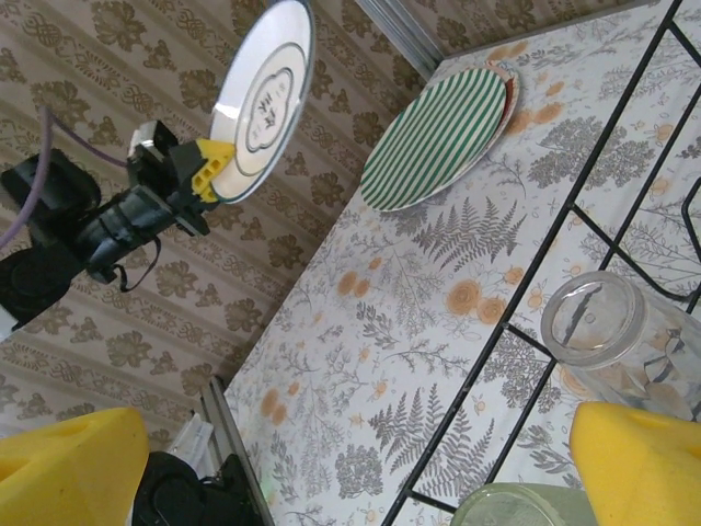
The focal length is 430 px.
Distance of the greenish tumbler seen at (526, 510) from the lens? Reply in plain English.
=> The range from the camera to the greenish tumbler seen at (526, 510) is 16.9 cm.
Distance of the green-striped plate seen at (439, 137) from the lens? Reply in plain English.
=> The range from the camera to the green-striped plate seen at (439, 137) is 60.4 cm.
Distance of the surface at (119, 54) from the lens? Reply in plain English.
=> The range from the camera to the surface at (119, 54) is 61.9 cm.
